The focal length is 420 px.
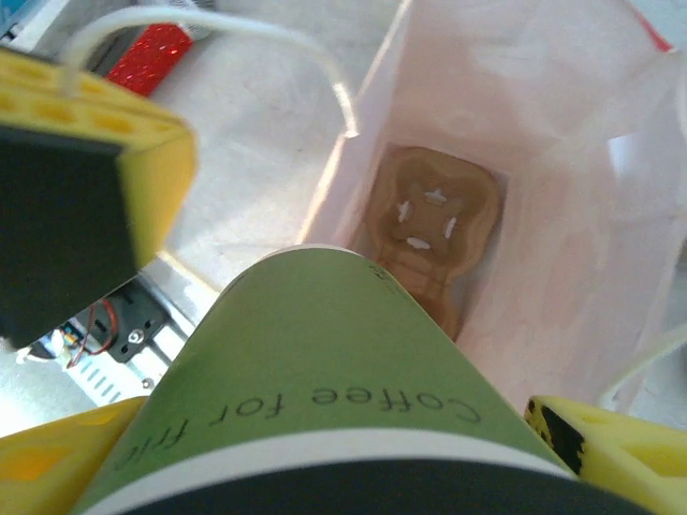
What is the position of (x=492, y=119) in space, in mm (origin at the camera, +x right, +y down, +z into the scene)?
(102, -93, 279)

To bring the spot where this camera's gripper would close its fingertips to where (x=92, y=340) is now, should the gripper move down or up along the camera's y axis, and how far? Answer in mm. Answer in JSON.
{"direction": "down", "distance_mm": 48}

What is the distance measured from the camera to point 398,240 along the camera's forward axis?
15.60 inches

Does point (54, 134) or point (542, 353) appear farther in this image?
point (542, 353)

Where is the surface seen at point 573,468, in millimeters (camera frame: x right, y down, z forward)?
(41, 37, 73)

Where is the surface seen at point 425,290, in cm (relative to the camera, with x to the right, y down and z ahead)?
(7.7, 2.8, 37.4)

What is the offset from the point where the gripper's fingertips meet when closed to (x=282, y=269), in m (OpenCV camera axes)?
(-0.016, -0.032, 0.015)

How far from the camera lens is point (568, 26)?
0.606ft

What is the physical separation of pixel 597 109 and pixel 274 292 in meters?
0.208

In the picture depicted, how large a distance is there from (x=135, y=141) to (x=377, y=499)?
0.091 meters

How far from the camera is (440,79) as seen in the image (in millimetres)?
254

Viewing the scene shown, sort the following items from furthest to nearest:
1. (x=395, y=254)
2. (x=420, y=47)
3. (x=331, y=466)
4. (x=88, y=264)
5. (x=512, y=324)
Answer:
(x=395, y=254), (x=512, y=324), (x=420, y=47), (x=88, y=264), (x=331, y=466)

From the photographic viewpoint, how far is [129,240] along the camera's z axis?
10.4 centimetres

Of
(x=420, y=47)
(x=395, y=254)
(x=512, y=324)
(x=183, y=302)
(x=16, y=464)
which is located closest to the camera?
(x=16, y=464)

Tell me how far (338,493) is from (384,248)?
33.7 cm

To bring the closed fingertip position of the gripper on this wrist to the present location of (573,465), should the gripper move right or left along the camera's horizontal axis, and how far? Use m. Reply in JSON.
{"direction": "right", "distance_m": 0.040}

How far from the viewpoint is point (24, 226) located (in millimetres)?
85

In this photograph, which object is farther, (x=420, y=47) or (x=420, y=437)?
(x=420, y=47)

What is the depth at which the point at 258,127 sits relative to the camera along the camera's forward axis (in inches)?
17.00

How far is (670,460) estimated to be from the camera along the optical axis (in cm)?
7.0

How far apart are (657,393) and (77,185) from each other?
0.479 m

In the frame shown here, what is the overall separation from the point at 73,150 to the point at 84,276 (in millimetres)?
34

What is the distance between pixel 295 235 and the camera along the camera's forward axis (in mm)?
423

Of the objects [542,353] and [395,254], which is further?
[395,254]

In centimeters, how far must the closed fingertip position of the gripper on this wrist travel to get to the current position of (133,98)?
10.7

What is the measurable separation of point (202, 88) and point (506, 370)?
0.392 metres

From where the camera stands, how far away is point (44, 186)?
0.083 metres
